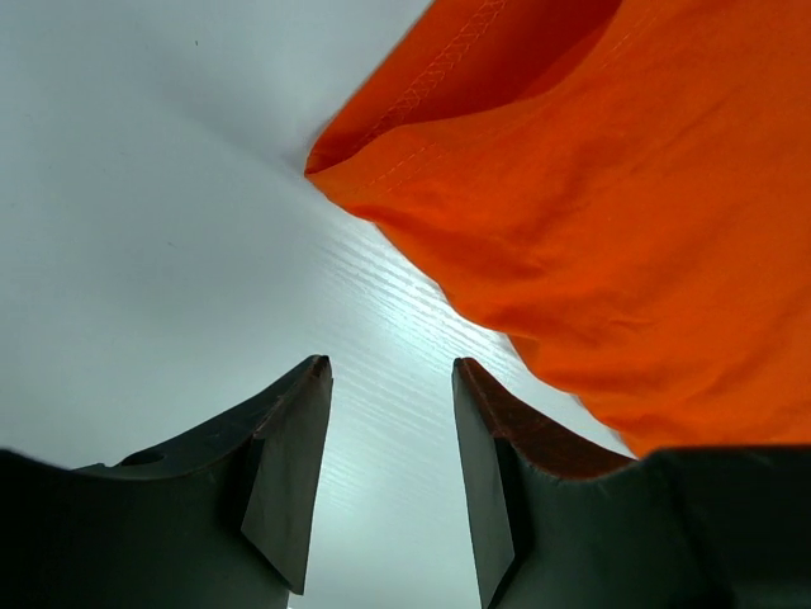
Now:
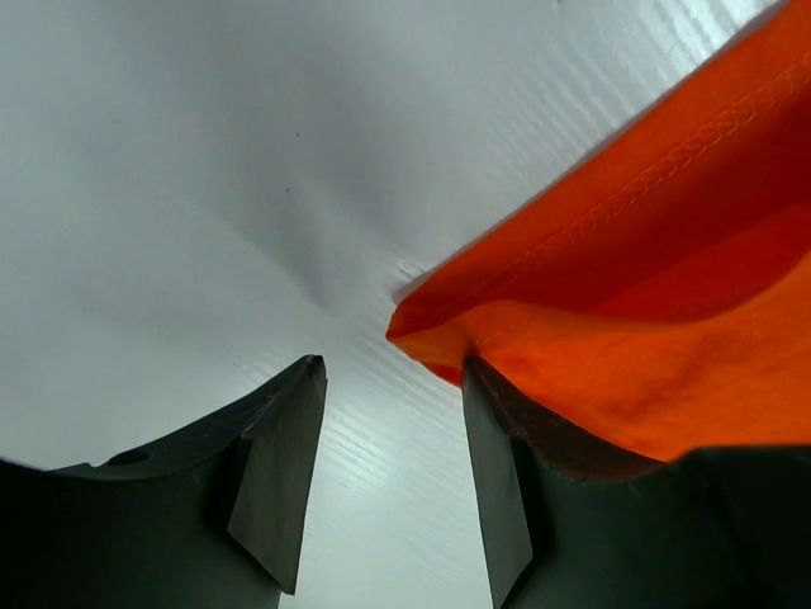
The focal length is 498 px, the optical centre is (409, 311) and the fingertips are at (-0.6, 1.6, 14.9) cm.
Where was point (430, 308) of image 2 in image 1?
[342, 144]
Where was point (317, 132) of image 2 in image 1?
out of view
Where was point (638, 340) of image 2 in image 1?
[527, 162]
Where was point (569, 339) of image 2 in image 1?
[468, 168]
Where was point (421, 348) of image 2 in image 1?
[338, 187]
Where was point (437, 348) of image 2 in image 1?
[352, 186]
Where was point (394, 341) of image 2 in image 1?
[312, 180]
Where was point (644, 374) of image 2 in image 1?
[538, 194]
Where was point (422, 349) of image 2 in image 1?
[339, 189]
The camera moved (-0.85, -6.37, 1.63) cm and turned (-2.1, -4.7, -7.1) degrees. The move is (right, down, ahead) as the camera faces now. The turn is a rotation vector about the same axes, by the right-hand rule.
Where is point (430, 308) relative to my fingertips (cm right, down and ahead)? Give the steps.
Same point in image 1: (342, 144)
Lens distortion: small
Without the rotation = (342, 144) rotated by (2.1, 4.7, 7.1) degrees = (405, 120)
Shift in y = 120 - 308 = -188 px
Pixels from centre = 120 - 311 = -191 px
Depth = (focal length × move down - pixels from centre × move ahead) / shift = (498 × (-6.37) - (-191) × 1.63) / (-188) = (-3172.26 - (-311.33)) / (-188) = -2860.93 / (-188) = 15.2 cm
Right of the camera = (x - centre x) × depth / focal length = (430 - 409) × 15.2 / 498 = 0.6 cm
Down from the camera = (y - centre y) × depth / focal length = (308 - 311) × 15.2 / 498 = -0.1 cm
From the fingertips = (right, down, depth) - fingertips = (0.6, -0.1, 15.2) - (-0.6, 1.6, 14.9) = (1.2, -1.7, 0.3) cm
Between the fingers? maybe
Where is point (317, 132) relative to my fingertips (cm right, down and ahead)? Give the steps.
Same point in image 1: out of view, so can't triangulate
Estimated depth ≈ 13.1 cm
Right of the camera = (x - centre x) × depth / focal length = (317 - 409) × 13.1 / 498 = -2.4 cm
Down from the camera = (y - centre y) × depth / focal length = (132 - 311) × 13.1 / 498 = -4.7 cm
From the fingertips = (right, down, depth) - fingertips = (-2.4, -4.7, 13.1) - (-0.6, 1.6, 14.9) = (-1.8, -6.3, -1.8) cm
Between the fingers? no
